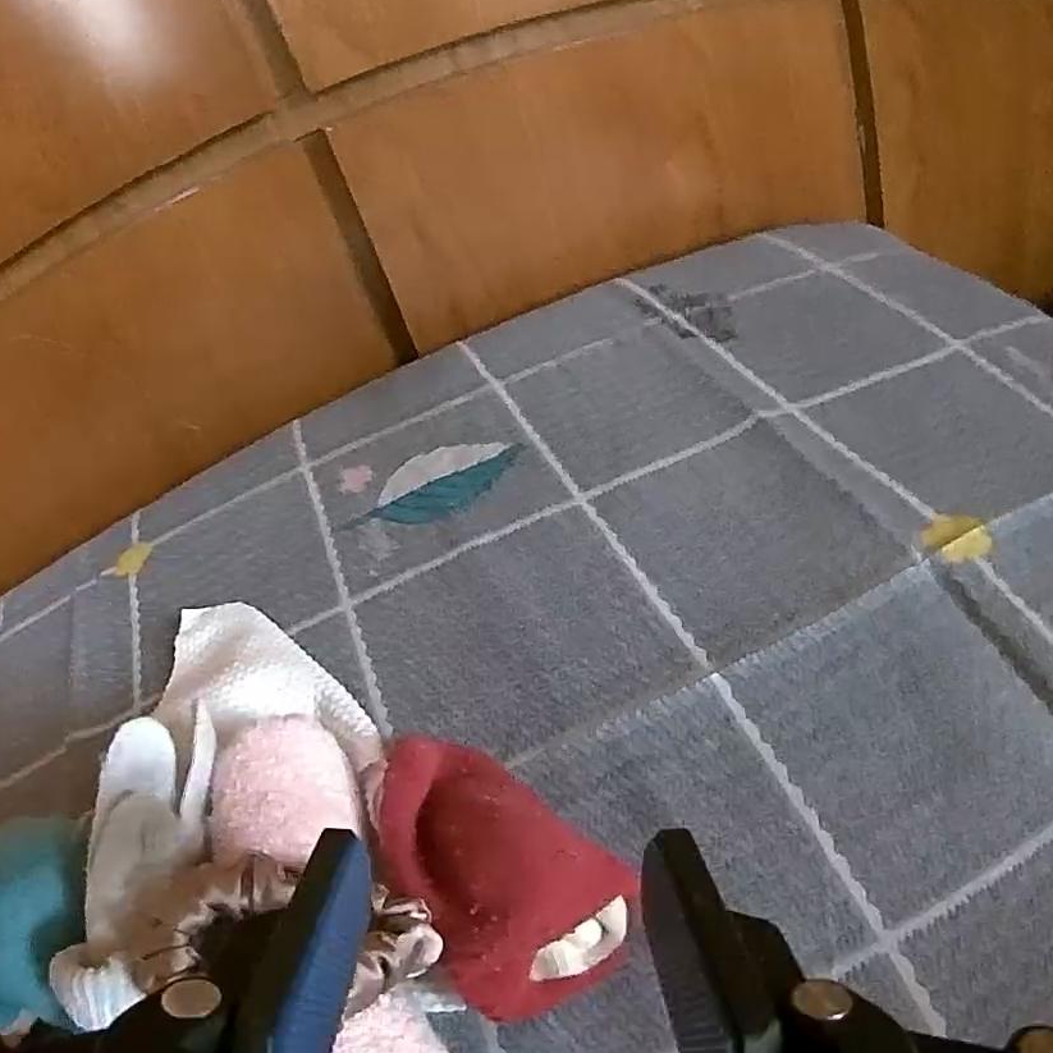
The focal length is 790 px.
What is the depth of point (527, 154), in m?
0.404
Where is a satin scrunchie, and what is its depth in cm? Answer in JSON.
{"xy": [242, 883], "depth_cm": 17.8}
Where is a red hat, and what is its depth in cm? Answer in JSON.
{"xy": [509, 873], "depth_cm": 18.6}
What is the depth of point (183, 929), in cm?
17.2
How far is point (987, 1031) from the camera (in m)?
0.153
